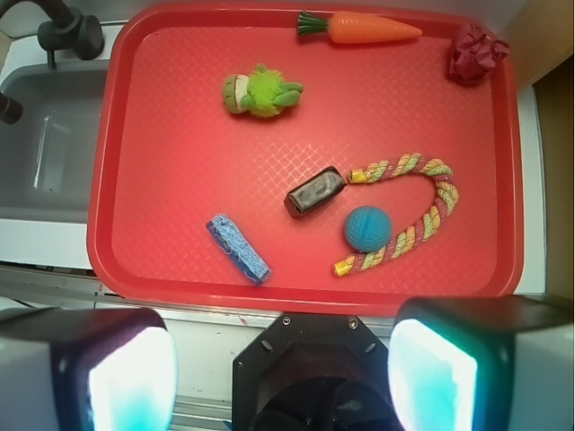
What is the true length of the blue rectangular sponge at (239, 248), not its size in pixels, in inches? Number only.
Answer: 2.8
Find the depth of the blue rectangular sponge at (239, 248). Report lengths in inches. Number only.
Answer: 10.2
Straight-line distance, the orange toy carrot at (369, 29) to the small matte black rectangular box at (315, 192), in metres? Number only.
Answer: 0.180
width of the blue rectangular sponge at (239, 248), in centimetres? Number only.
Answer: 2.1
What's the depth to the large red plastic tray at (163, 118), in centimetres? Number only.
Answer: 30.1
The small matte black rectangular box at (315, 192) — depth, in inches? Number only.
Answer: 9.7
